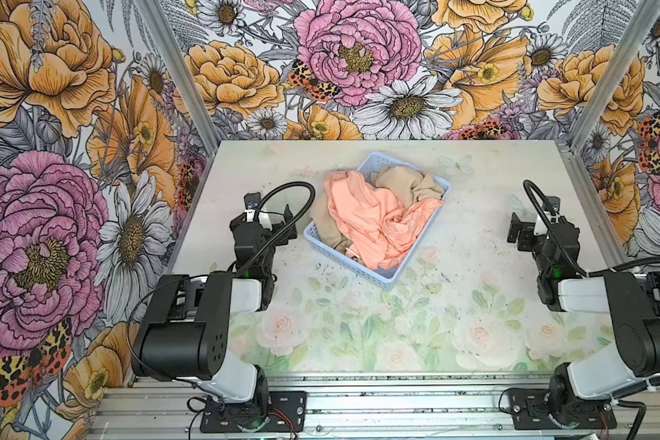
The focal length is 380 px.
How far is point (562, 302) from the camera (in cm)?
68.4
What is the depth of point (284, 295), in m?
0.911
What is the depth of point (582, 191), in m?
1.148
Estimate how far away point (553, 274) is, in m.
0.749
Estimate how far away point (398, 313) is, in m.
0.883
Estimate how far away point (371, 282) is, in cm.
92.2
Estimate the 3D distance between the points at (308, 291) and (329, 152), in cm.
48.6
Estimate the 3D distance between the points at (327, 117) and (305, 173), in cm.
19.5
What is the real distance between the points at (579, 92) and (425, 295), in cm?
75.8
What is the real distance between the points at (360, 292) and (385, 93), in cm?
57.5
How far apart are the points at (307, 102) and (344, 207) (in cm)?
40.1
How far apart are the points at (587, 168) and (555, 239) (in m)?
0.610
